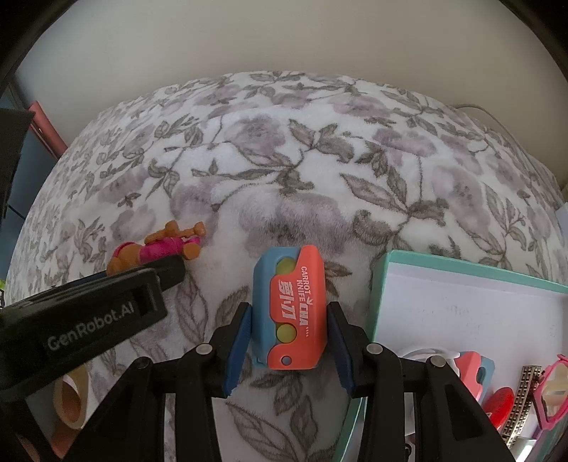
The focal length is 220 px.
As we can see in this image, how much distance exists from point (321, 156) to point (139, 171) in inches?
7.79

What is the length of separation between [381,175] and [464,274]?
107 mm

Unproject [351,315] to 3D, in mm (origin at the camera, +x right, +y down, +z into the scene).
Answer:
(40, 41, 130)

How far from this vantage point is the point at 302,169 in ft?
0.584

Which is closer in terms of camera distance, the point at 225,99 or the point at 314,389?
the point at 314,389

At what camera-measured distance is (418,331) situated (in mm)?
116

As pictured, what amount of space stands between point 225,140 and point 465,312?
0.268 meters

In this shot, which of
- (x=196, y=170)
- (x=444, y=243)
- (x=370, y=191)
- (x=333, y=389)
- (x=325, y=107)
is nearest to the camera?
(x=333, y=389)

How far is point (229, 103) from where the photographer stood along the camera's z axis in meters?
0.245

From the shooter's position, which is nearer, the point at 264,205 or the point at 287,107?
the point at 264,205

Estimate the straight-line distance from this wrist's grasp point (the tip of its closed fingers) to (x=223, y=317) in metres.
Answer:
0.045

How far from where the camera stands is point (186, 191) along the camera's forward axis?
0.588ft

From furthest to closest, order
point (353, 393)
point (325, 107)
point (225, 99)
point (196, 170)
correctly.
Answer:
point (225, 99), point (325, 107), point (196, 170), point (353, 393)

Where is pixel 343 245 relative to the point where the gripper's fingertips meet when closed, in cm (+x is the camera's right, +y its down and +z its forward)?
(3.7, -4.0, 1.6)

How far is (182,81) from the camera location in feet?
1.097

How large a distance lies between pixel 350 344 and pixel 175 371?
7.0cm

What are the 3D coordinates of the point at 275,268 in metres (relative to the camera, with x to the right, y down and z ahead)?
(-0.007, 0.010, 0.122)

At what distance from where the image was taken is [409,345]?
0.374 feet

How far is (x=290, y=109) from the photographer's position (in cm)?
21.9

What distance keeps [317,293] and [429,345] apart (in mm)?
86

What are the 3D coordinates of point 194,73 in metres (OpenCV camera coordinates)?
(-0.204, -0.385, 0.325)

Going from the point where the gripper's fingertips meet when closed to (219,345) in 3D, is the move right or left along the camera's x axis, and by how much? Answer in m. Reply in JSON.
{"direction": "left", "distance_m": 0.029}

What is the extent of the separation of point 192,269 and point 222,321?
46 millimetres

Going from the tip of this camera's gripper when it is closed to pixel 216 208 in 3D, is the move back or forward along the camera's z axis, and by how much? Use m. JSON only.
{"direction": "forward", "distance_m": 0.039}

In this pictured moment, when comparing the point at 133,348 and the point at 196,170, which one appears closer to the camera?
the point at 133,348

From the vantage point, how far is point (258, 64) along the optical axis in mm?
292

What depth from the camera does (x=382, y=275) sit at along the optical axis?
4.26 inches
